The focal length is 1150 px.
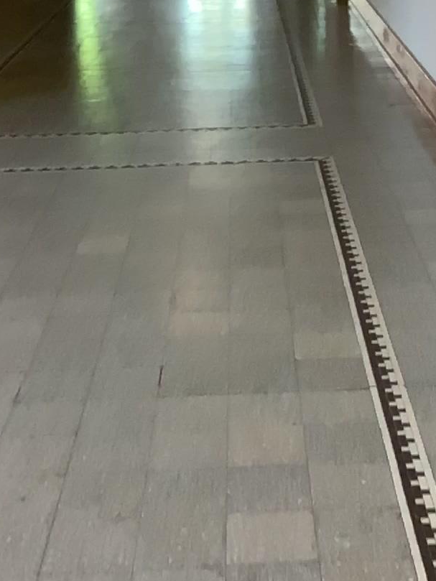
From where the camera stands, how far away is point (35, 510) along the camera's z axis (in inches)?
108

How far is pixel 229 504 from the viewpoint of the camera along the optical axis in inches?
107

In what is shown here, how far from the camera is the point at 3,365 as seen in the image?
11.5 ft

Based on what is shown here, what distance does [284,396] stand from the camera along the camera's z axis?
10.6 feet

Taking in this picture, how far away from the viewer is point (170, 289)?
4.01m

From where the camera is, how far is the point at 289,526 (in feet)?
8.62

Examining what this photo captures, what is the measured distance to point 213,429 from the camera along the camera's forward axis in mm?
3066

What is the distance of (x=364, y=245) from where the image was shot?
432 cm
